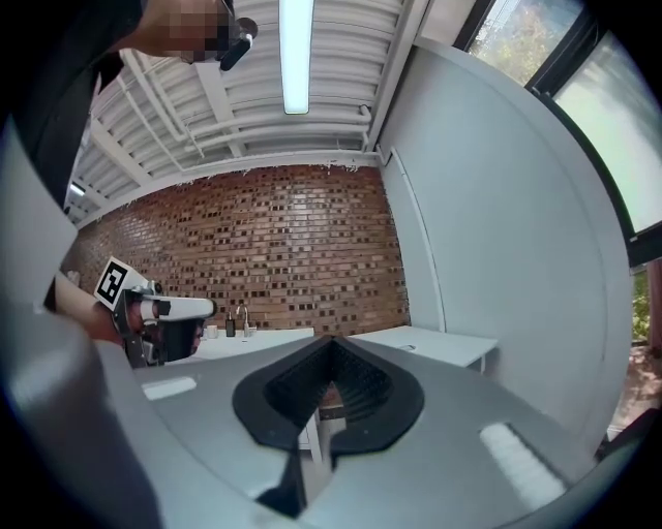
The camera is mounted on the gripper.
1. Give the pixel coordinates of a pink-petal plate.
can't see any pink-petal plate
2. Estimate the camera's range to the spot at pixel 335,255.
4.3 ft
3. Give the depth of the spot at pixel 317,203 relative to the camera.
4.7 ft
